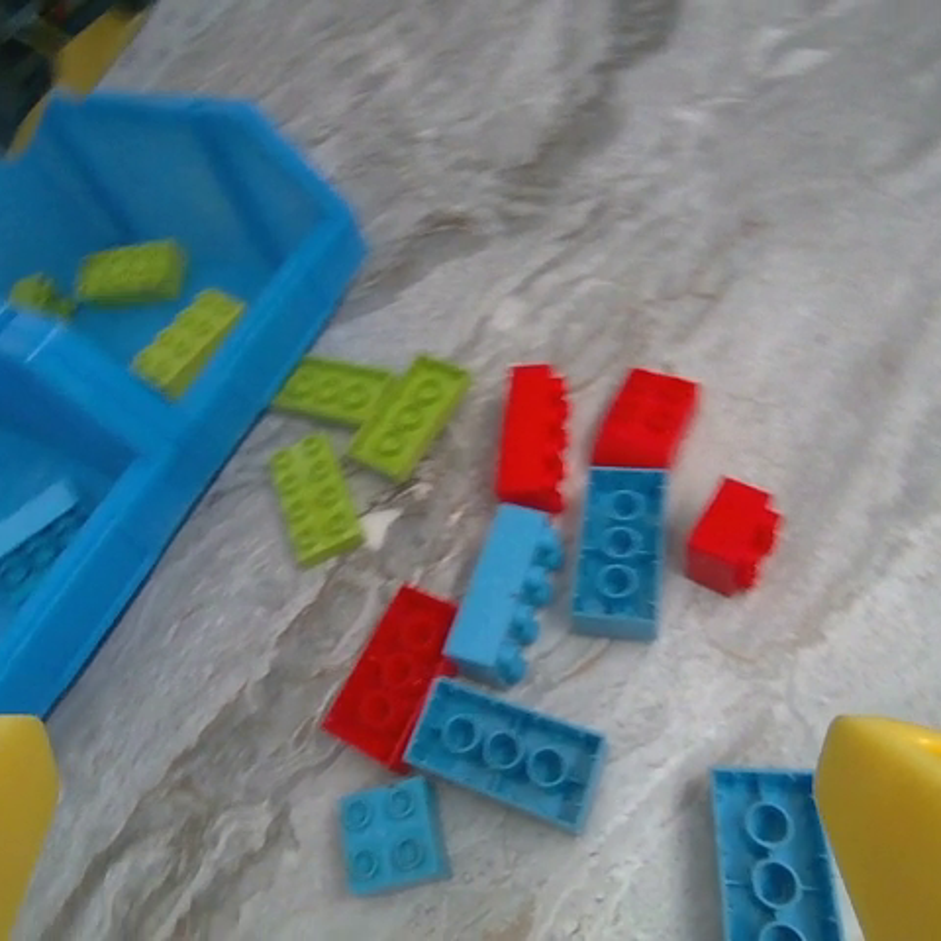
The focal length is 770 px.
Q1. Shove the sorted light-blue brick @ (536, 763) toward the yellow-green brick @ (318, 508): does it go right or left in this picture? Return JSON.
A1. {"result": "left"}

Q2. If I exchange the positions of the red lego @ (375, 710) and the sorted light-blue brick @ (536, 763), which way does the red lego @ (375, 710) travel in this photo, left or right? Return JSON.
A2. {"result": "right"}

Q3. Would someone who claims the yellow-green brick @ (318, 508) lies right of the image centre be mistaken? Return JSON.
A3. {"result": "yes"}

